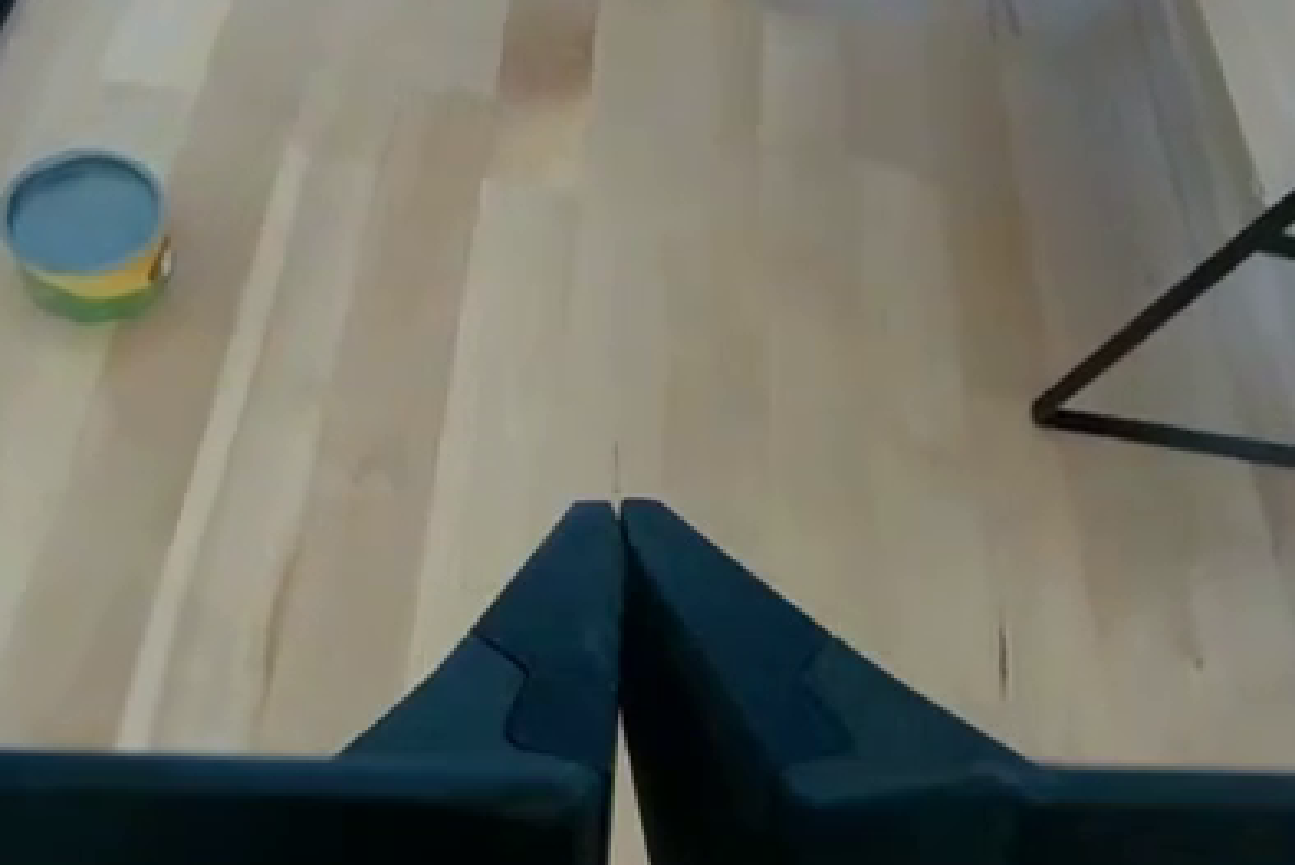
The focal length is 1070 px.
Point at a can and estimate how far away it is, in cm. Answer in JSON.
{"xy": [87, 231], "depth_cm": 43.1}
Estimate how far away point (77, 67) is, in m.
0.510
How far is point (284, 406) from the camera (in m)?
0.438
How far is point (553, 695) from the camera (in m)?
0.065
